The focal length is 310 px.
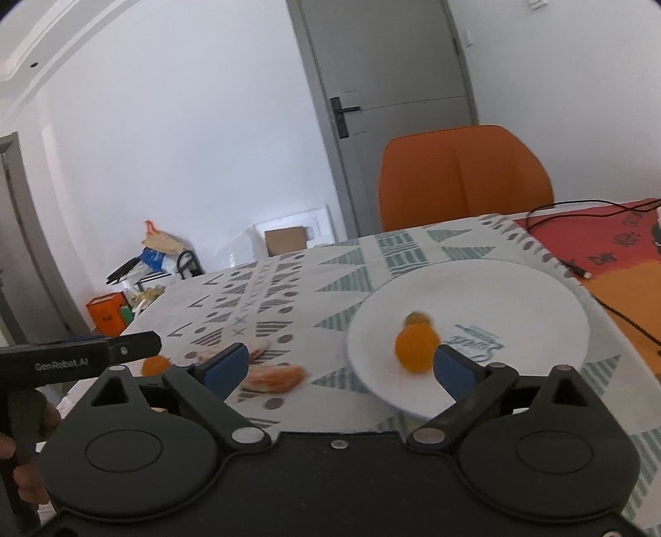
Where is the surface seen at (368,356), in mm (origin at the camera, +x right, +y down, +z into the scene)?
(22, 66, 238)

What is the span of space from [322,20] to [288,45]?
9.34 inches

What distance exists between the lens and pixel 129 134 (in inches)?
60.20

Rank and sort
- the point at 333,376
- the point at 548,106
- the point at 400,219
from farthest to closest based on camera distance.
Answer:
the point at 548,106
the point at 400,219
the point at 333,376

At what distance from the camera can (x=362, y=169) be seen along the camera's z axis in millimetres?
1616

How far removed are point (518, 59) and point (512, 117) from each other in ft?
0.976

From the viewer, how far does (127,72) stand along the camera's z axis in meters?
1.334

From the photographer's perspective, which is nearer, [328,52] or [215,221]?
[328,52]

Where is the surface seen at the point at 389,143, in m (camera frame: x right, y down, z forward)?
(0.126, -0.327, 0.727)

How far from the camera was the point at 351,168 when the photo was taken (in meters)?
1.614

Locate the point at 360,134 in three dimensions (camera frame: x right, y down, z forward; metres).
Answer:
(0.109, -0.742, 1.534)

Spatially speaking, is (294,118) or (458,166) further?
(294,118)

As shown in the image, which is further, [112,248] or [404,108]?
[112,248]

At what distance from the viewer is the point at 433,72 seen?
4.455 ft

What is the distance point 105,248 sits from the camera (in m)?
1.873

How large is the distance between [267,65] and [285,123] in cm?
36.3

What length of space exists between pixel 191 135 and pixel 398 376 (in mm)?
1850

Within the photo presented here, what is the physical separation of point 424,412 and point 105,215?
96.05 inches

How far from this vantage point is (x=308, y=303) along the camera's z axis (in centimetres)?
38.0

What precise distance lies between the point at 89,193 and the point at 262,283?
2226mm

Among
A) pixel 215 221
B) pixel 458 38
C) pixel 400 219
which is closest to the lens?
pixel 400 219

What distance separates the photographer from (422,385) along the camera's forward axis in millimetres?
219

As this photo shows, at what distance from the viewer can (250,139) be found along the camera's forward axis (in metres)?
1.565
